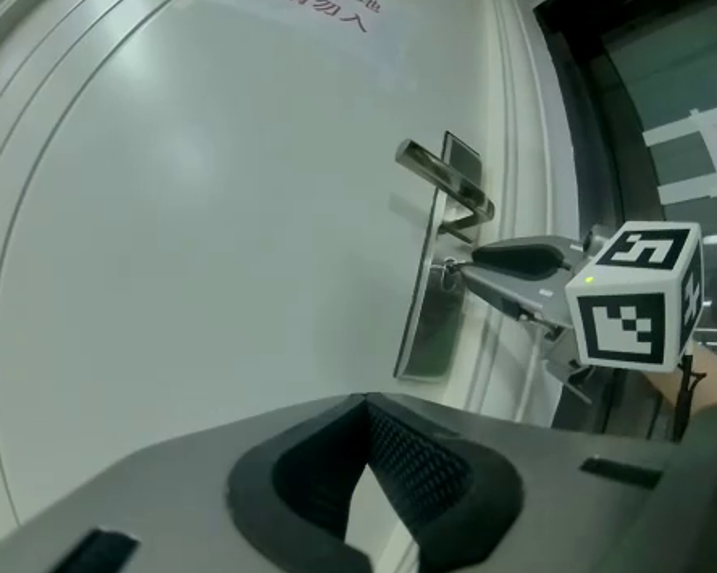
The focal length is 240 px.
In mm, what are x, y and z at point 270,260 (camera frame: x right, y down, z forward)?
(-80, -23, 214)

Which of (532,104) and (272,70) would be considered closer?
(272,70)

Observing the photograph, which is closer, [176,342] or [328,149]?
[176,342]

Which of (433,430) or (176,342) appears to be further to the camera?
(176,342)

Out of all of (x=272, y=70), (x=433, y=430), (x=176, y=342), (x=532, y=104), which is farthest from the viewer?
(x=532, y=104)

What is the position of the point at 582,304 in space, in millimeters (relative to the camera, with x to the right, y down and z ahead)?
(131, 12, 113)

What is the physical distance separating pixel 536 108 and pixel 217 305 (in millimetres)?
611

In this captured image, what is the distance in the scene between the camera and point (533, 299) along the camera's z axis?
0.16 metres

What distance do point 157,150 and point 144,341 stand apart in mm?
173

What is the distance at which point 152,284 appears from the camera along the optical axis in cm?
17.5

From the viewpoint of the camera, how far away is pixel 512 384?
0.911ft

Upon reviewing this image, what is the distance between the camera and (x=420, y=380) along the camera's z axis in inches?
10.55

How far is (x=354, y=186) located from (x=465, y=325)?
0.691ft

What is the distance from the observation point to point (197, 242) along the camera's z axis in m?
0.19

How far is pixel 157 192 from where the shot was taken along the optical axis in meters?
0.17

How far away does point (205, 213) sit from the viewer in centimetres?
19.2

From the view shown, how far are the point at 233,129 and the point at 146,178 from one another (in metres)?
0.09

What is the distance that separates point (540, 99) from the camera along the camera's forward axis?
34.6cm

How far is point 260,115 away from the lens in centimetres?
20.7

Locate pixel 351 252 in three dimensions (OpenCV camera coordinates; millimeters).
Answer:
(-7, -34, 243)

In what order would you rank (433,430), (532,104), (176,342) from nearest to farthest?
1. (433,430)
2. (176,342)
3. (532,104)

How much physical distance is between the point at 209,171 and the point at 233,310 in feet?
0.42

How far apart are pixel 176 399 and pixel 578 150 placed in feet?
2.94
